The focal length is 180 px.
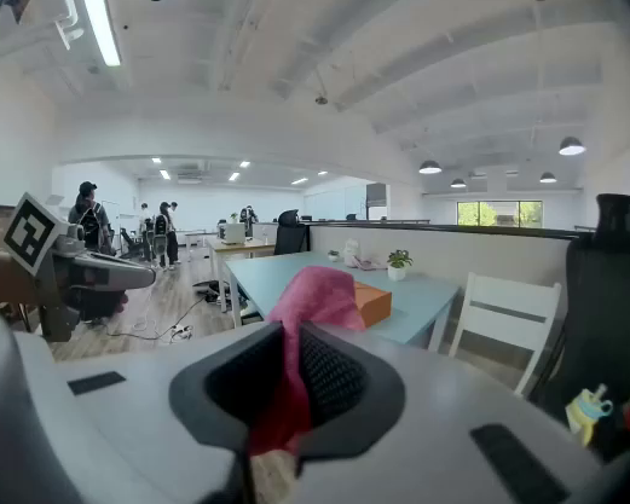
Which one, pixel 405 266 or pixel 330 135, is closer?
pixel 405 266

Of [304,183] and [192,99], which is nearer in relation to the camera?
[192,99]

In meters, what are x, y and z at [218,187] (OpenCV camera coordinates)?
(-3.101, -2.038, 5.107)

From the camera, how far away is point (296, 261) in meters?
1.270

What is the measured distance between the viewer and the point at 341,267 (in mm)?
1127

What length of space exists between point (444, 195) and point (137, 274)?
22.900ft

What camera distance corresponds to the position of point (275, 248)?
194.9 centimetres

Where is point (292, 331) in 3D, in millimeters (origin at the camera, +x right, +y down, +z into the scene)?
(-13, 49, 107)

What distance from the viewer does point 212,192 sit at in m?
5.047

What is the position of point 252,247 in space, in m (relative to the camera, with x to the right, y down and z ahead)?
(-0.717, -0.049, 1.997)

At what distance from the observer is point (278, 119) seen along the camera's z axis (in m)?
2.954

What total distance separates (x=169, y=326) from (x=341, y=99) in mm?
4890

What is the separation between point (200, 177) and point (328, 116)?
169.90 inches

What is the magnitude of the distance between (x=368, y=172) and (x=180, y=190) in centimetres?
576.9

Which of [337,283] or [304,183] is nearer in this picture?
[337,283]

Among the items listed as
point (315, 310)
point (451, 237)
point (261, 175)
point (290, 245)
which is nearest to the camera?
point (315, 310)

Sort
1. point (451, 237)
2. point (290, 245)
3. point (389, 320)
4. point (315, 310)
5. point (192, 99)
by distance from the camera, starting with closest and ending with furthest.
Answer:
1. point (315, 310)
2. point (389, 320)
3. point (451, 237)
4. point (290, 245)
5. point (192, 99)

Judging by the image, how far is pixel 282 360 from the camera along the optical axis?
0.104m

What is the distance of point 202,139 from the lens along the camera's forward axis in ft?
7.712

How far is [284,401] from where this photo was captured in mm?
97

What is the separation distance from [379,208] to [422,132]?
257.6cm

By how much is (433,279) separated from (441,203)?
5.955 metres

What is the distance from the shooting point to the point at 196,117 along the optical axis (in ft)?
7.147
